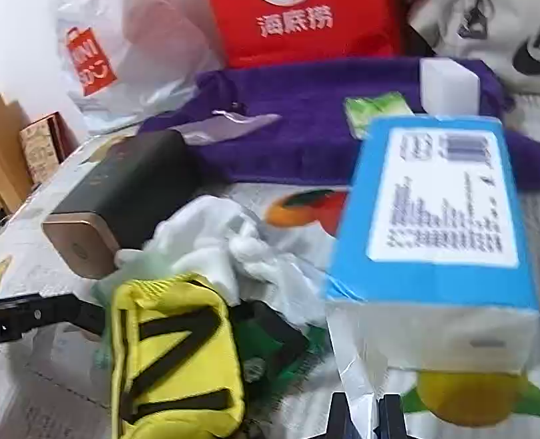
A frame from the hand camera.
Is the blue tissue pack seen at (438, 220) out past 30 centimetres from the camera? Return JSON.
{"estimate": false}
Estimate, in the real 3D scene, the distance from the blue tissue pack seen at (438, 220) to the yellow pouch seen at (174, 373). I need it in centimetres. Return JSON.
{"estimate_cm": 14.9}
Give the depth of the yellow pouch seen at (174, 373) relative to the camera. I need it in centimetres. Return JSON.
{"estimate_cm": 19.6}
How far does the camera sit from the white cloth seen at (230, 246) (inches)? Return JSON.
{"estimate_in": 10.0}
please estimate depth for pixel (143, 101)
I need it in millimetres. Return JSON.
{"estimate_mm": 546}
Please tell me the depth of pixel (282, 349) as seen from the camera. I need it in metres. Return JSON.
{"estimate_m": 0.182}
